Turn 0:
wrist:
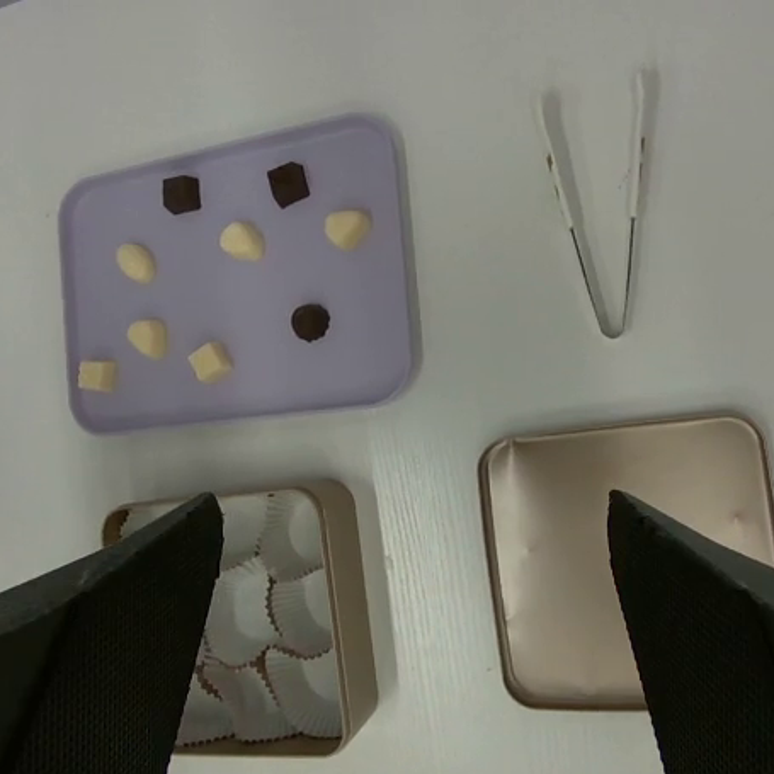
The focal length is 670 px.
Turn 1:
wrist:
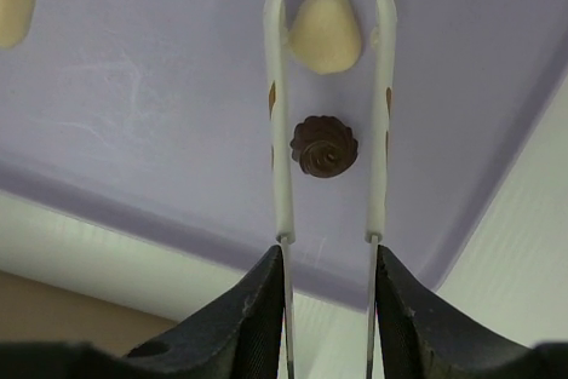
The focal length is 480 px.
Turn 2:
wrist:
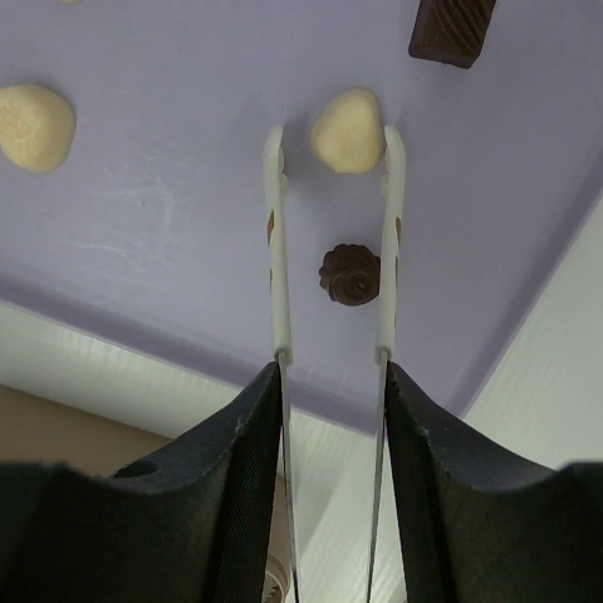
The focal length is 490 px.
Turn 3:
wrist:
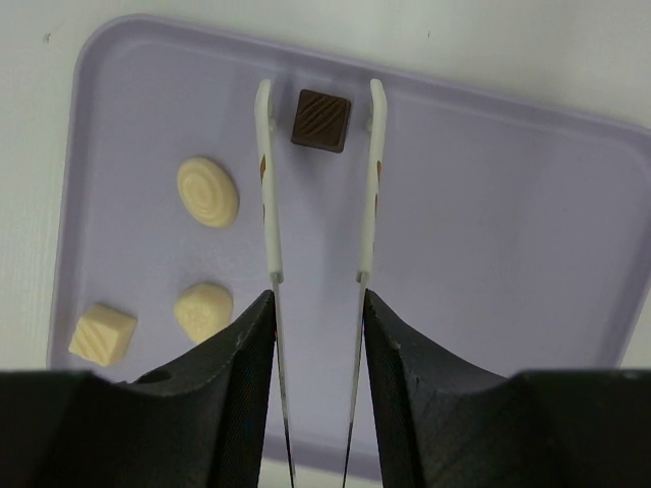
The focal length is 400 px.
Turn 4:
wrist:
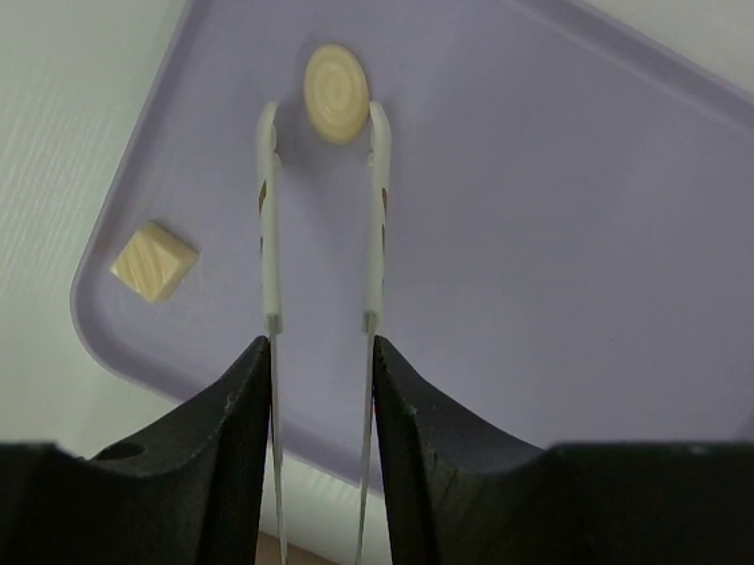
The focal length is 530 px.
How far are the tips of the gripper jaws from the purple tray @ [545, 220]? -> 0.131 m
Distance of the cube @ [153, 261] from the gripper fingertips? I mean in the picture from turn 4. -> 0.102 m
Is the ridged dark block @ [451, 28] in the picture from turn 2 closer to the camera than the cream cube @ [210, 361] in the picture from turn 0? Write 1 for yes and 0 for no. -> 1
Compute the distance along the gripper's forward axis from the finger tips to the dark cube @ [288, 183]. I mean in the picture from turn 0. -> 0.385 m
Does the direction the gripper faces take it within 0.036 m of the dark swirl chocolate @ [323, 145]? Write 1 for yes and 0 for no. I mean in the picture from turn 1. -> 1
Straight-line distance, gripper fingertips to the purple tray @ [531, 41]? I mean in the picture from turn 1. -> 0.133 m
